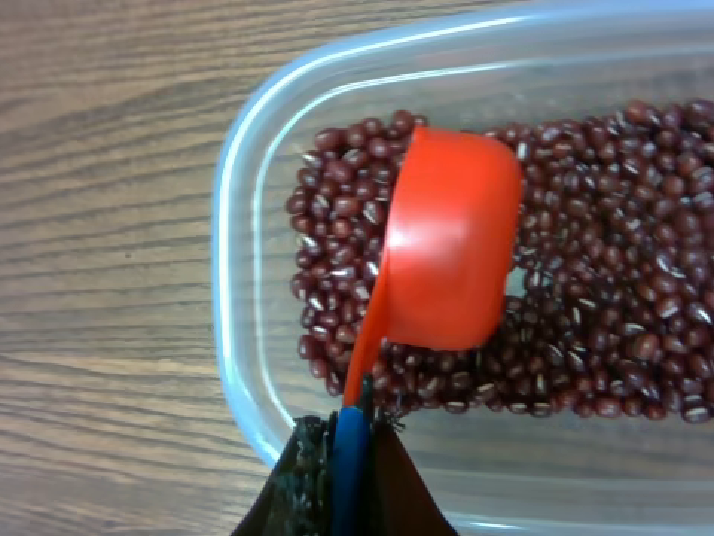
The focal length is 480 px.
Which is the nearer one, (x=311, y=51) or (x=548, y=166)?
(x=548, y=166)

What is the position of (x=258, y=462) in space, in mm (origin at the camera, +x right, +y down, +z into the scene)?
(-41, 80, 199)

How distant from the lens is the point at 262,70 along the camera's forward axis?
0.649 ft

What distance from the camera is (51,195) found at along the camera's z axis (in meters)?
0.220

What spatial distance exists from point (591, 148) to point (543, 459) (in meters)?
0.110

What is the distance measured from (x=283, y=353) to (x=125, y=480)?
3.75 inches

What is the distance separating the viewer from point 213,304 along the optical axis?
20.2 cm

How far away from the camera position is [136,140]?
8.29 inches

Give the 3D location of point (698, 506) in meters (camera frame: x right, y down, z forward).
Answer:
(0.117, 0.082, 0.165)

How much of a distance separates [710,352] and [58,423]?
25.5 cm

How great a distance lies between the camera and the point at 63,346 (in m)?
0.219

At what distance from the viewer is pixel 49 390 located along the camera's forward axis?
22.1 cm

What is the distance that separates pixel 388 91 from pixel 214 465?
0.168m

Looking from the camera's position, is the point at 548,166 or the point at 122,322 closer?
the point at 548,166

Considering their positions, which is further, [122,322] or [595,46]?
[122,322]

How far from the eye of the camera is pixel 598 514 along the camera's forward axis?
171 mm

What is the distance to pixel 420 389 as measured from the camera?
0.153 metres

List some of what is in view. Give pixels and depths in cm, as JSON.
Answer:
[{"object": "beans", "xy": [631, 298], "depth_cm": 14.3}, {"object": "scoop", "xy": [449, 238], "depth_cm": 11.4}]
